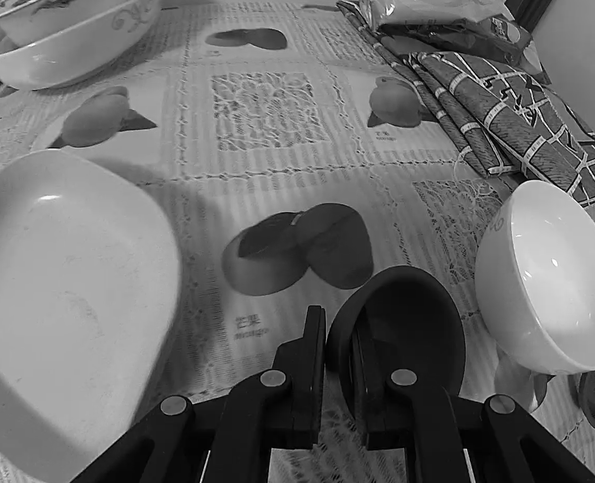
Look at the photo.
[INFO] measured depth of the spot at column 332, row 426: 13 cm
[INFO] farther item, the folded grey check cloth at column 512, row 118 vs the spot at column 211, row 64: The spot at column 211, row 64
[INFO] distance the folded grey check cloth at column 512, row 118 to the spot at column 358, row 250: 16 cm
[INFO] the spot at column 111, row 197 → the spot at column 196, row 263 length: 6 cm
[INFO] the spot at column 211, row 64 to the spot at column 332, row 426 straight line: 28 cm
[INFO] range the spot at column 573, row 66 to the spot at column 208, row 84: 58 cm
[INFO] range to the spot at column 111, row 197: 13 cm
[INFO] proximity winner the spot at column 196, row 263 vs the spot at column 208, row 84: The spot at column 196, row 263
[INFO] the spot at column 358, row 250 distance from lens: 18 cm
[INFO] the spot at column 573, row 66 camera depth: 33 cm
